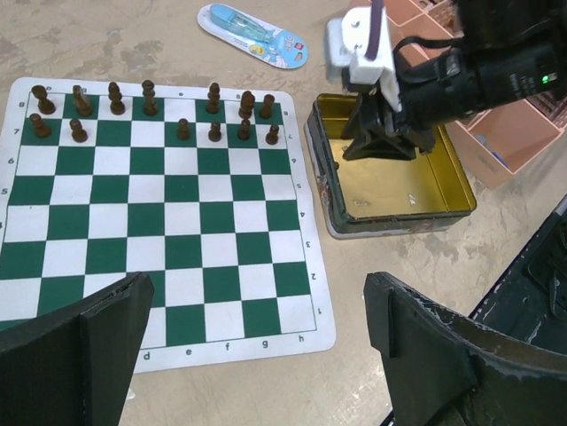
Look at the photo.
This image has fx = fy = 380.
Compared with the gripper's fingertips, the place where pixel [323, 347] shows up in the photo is lower.
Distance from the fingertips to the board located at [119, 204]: 301 millimeters.
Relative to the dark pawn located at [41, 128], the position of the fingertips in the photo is lower.
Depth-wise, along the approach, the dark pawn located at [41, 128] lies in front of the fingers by 262 millimeters.
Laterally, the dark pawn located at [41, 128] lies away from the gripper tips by 252 millimeters to the left.
